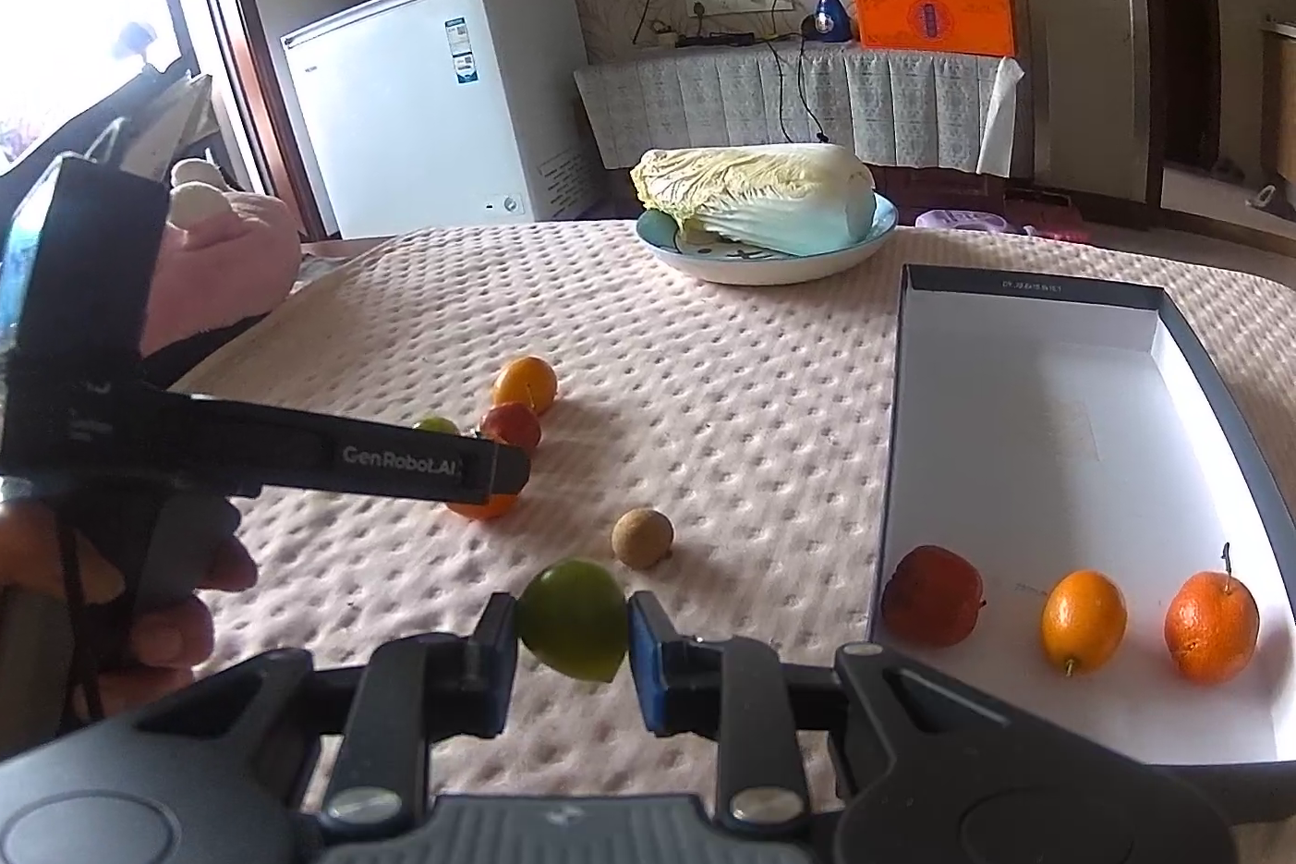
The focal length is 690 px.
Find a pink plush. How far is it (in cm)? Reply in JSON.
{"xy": [225, 261], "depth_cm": 54.6}
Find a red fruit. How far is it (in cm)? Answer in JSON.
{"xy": [932, 596], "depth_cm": 19.0}
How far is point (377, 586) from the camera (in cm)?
29.1
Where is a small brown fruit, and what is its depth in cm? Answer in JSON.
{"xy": [643, 539], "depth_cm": 26.2}
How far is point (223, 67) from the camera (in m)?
1.948
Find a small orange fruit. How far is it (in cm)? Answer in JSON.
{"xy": [1084, 619], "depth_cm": 16.2}
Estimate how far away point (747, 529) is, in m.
0.274
